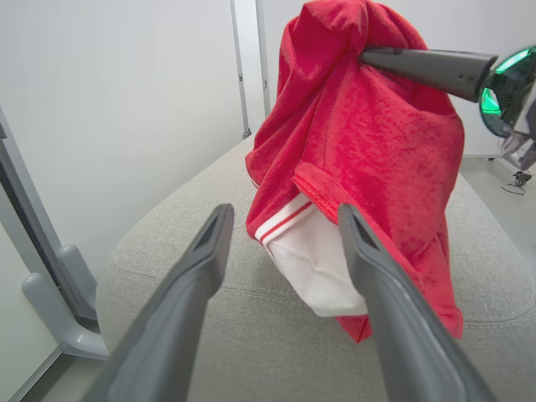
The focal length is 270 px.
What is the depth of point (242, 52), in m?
1.341
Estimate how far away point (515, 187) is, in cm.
116.9
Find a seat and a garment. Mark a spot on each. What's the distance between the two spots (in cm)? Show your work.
Seat: at (249, 312), depth ≈ 27.6 cm
Garment: at (361, 140), depth ≈ 16.9 cm
Offset across the image ≈ 17.7 cm
Depth offset = 27.6 - 16.9 = 10.7 cm
Straight-line distance = √(offset across the image² + depth offset²) = √(17.7² + 10.7²) = 20.7 cm
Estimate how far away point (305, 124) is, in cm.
19.3
